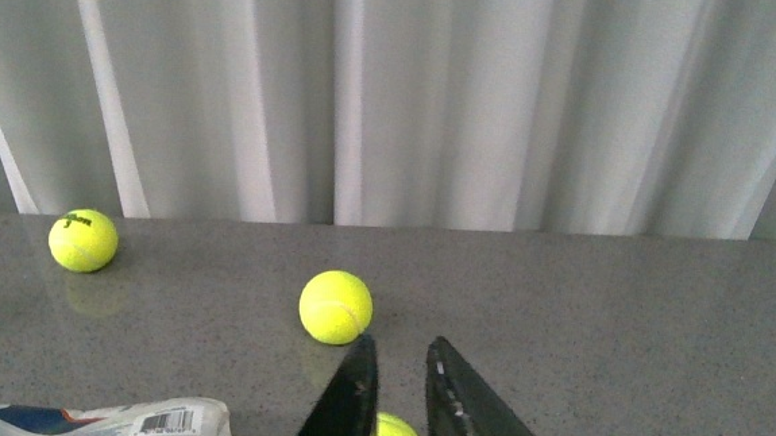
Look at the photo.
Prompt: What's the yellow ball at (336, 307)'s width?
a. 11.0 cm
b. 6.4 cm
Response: b. 6.4 cm

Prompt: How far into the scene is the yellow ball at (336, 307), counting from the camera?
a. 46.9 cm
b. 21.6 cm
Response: a. 46.9 cm

